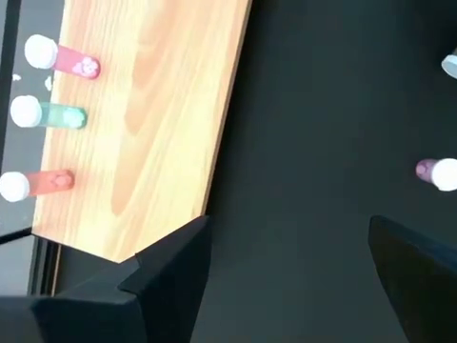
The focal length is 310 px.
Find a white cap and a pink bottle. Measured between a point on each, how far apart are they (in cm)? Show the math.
White cap: pixel (13, 185), depth ~ 29.0 cm
Pink bottle: pixel (48, 55), depth ~ 26.7 cm
Offset in the image plane ~ 12.4 cm
Depth offset = 29.0 - 26.7 = 2.3 cm
Straight-line distance = sqrt(offset in the image plane**2 + depth offset**2) = sqrt(12.4**2 + 2.3**2) = 12.6 cm
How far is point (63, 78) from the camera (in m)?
0.33
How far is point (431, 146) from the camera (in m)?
0.31
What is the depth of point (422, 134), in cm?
30.8
